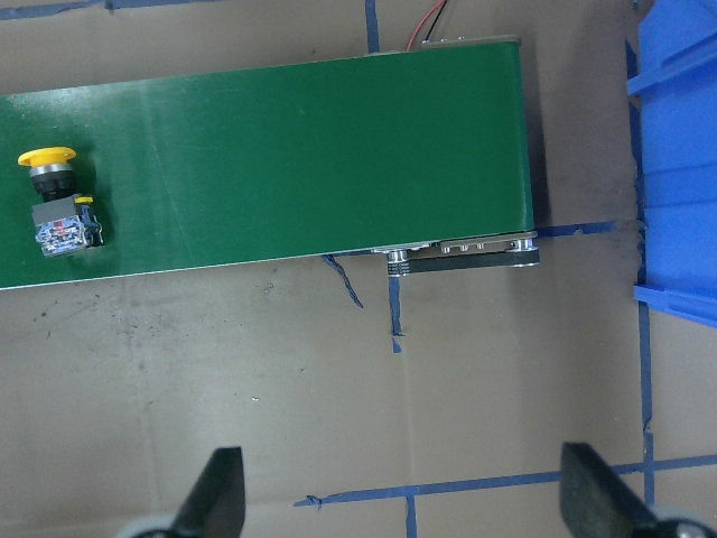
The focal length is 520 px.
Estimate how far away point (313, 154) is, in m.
0.412
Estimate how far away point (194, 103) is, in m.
0.407
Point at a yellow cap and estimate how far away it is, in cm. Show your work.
Pixel: (48, 156)
Edge pixels: (18, 159), (75, 153)
Size in the image = sqrt((75 - 18)^2 + (159 - 153)^2) = 57 px
Actual size ≈ 4.2 cm
Depth = focal length * actual size / size in the image = 520 * 4.2 / 57 = 38.3 cm
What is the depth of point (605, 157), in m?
0.486
